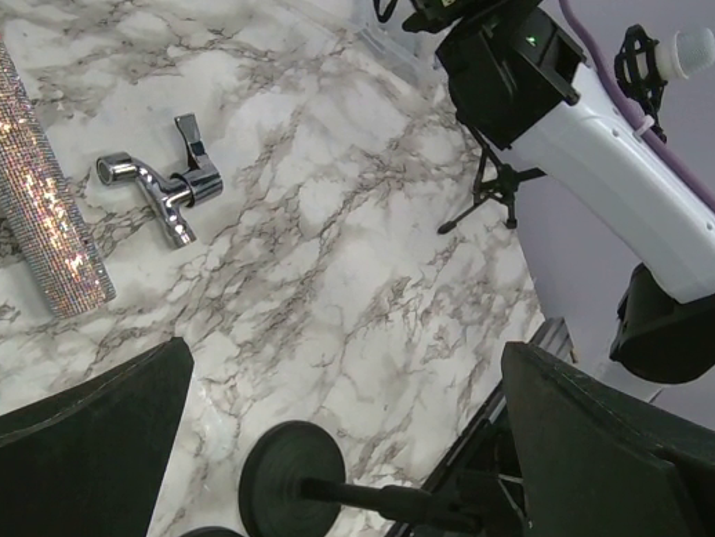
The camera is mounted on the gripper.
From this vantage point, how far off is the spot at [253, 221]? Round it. Seen from the camera, the spot at [253, 221] lies at a depth of 48 cm.
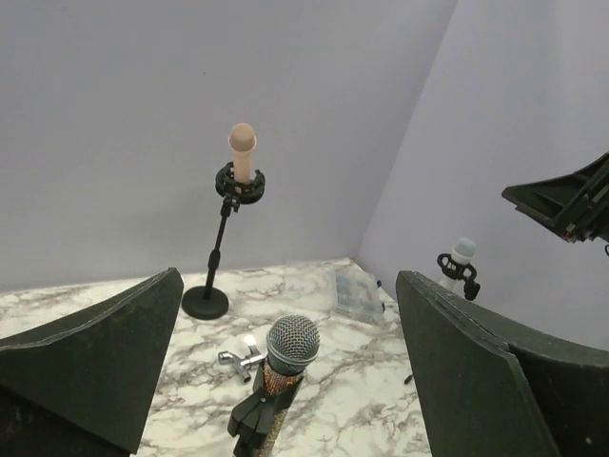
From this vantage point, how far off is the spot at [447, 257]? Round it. Seen from the camera, the spot at [447, 257] lies at a depth of 89 cm.
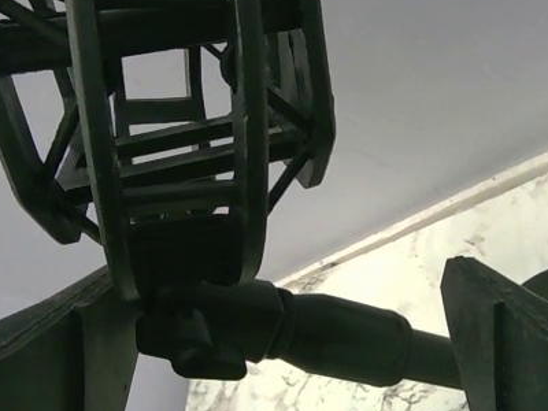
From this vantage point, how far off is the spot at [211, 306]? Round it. Seen from the camera, the spot at [211, 306] lies at a depth of 14 cm.
